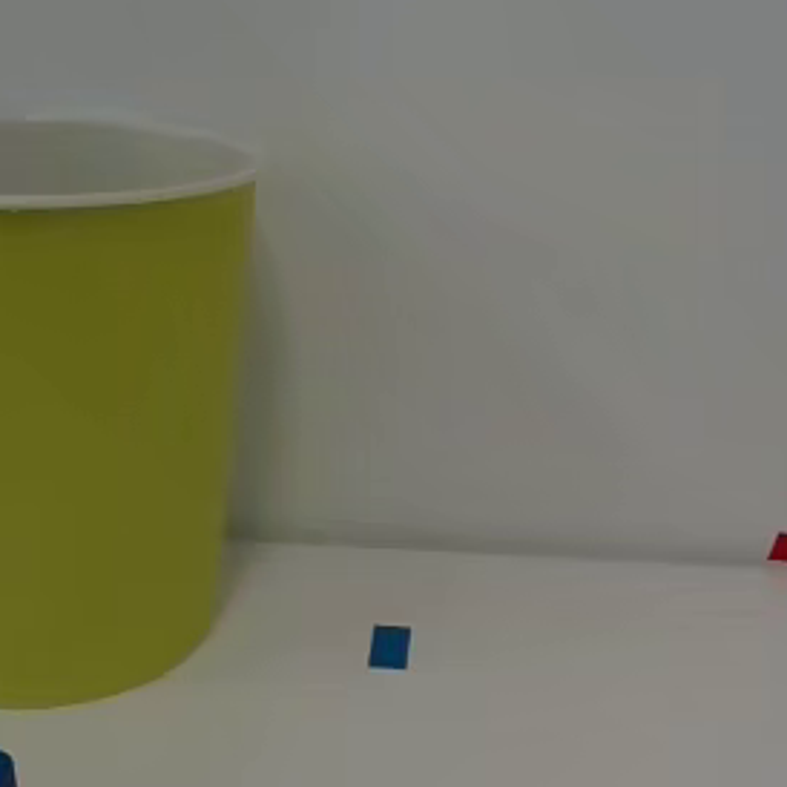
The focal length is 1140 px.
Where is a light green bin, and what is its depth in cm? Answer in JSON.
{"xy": [33, 415], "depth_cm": 44.5}
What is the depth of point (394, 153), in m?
0.556
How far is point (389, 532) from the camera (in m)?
0.651
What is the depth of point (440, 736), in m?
0.485
